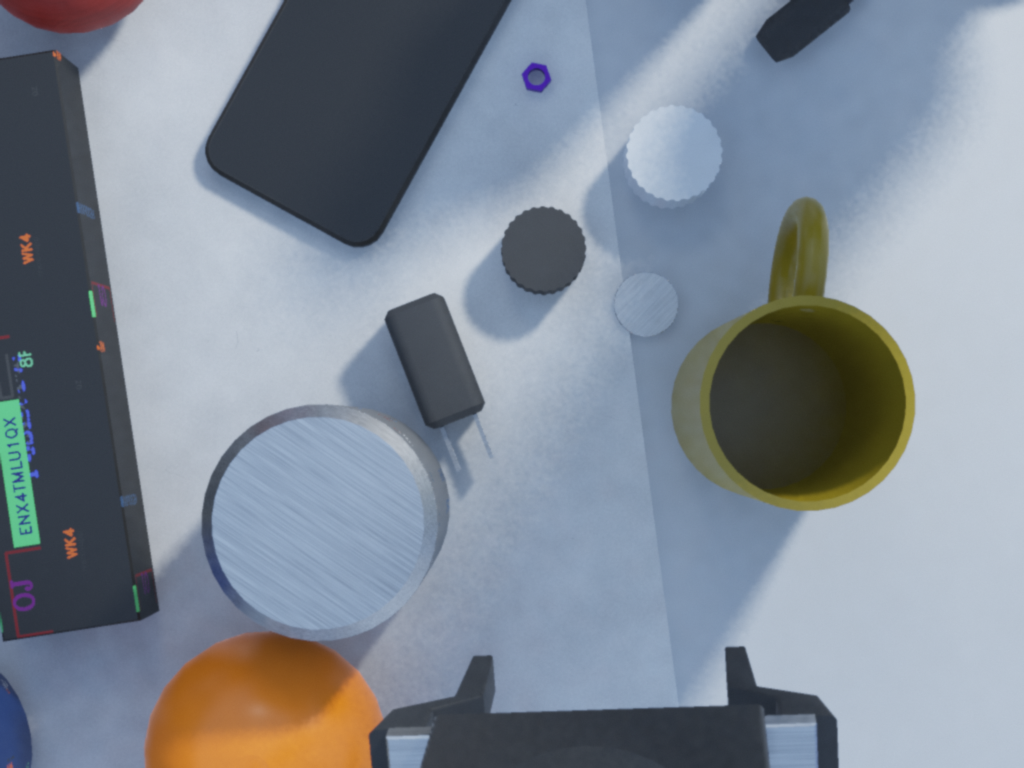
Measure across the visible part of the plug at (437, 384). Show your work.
Real span ≈ 2.3 cm
Endpoints: (413, 394), (472, 371)
Span in pixels = √((472 − 413)² + (394 − 371)²) = 63 px
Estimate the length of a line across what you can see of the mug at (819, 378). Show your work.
Real span ≈ 6.6 cm
Endpoints: (733, 319), (908, 440)
Span in pixels = √((908 − 733)² + (440 − 319)²) = 213 px
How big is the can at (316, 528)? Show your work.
Real span ≈ 7.7 cm
Endpoints: (263, 625), (381, 413)
Span in pixels = √((381 − 263)² + (625 − 413)²) = 243 px
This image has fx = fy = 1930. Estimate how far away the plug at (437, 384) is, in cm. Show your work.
Distance = focal length × real span / span in pixels = 1930 × 2.3 / 63 = 70.5 cm
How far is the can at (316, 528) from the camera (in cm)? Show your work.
Distance = focal length × real span / span in pixels = 1930 × 7.7 / 243 = 61.2 cm
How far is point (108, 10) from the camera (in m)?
0.674
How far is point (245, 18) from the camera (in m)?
0.714
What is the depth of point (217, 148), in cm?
70.5
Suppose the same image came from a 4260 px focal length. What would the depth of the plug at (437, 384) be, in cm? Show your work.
Distance = focal length × real span / span in pixels = 4260 × 2.3 / 63 = 155.5 cm
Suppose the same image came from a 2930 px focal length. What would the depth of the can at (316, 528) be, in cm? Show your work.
Distance = focal length × real span / span in pixels = 2930 × 7.7 / 243 = 92.8 cm
